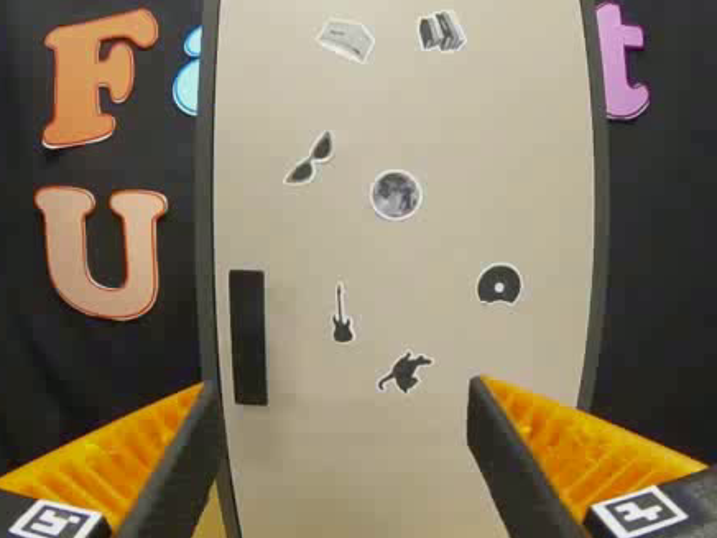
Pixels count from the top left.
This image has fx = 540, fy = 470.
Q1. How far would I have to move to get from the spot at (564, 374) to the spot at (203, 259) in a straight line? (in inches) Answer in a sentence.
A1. The real-world distance between the spot at (564, 374) and the spot at (203, 259) is approximately 14.1 in.

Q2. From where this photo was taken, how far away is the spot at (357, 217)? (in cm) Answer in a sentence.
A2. The spot at (357, 217) sits 45.3 cm from the camera.

